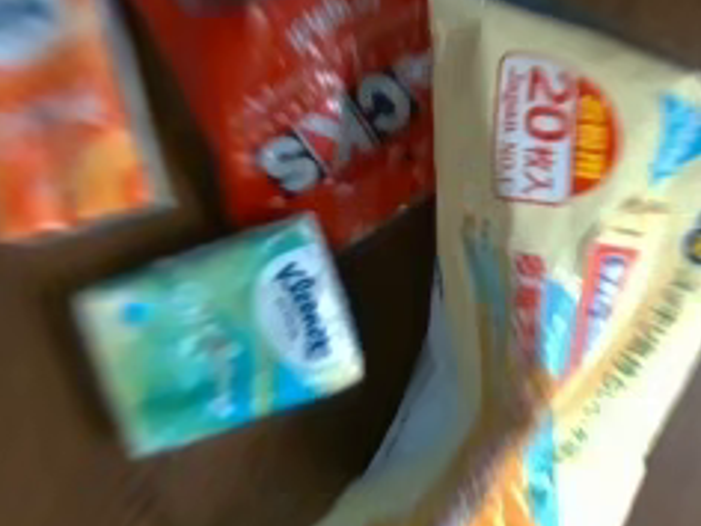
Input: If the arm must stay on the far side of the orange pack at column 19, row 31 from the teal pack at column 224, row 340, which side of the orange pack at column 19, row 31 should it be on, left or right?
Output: left
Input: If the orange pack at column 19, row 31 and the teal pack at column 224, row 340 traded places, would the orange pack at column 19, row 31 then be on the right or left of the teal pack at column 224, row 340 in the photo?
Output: right
